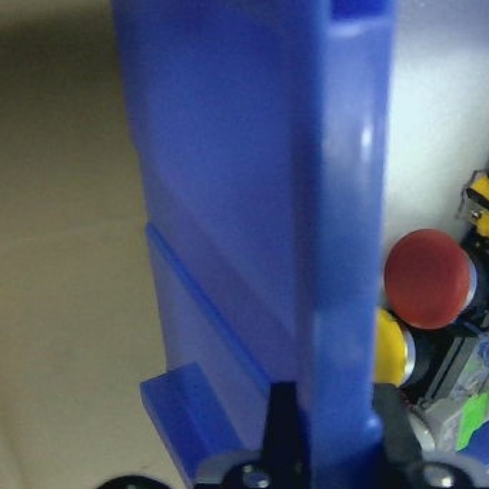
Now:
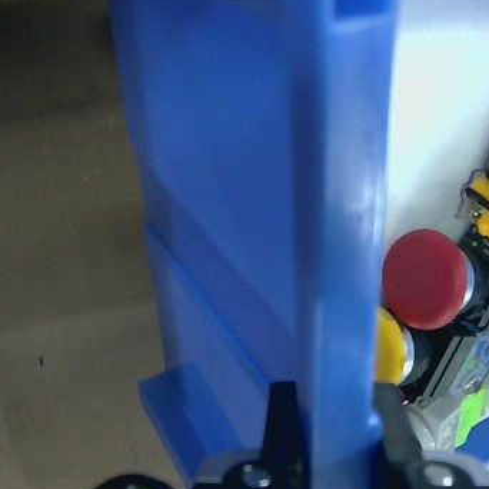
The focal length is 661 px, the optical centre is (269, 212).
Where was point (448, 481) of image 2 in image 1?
on the gripper
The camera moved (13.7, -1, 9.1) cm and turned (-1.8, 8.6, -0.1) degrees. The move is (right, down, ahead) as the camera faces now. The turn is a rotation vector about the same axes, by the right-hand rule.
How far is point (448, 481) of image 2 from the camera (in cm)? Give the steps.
Match in image 1: it moves with the camera, so can't triangulate
Depth ≈ 11.5 cm
